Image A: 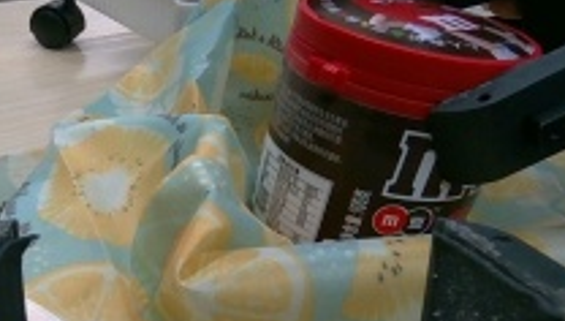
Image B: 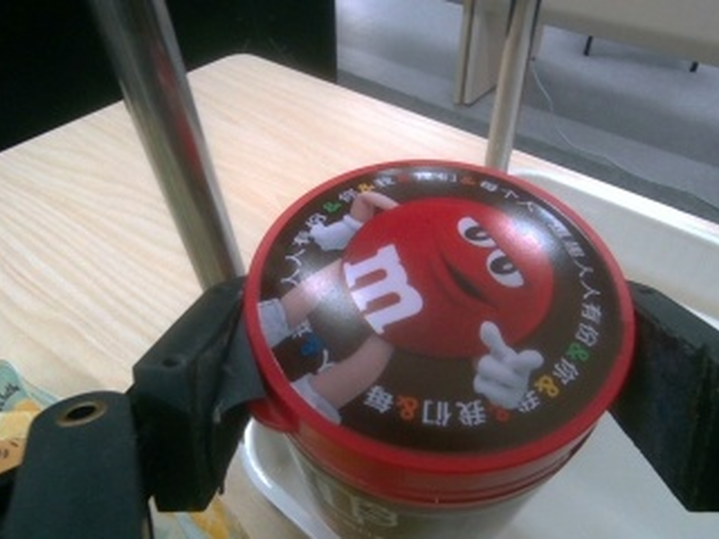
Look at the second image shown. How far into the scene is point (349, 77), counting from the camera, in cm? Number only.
183.0
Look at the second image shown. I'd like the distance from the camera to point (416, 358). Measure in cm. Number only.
7.3
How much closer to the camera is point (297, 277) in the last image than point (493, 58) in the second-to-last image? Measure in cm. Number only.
6.5
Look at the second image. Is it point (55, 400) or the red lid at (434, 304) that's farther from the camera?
point (55, 400)
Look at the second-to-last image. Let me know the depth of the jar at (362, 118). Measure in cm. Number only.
15.1
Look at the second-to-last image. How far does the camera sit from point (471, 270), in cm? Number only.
8.7
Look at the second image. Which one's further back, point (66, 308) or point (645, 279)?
point (66, 308)
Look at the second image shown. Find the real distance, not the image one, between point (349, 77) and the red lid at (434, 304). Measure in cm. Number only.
189.7
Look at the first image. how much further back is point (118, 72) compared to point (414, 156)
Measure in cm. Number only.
27.7
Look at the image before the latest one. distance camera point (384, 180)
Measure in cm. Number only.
15.6
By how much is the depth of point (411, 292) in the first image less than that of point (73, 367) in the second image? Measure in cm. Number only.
13.8
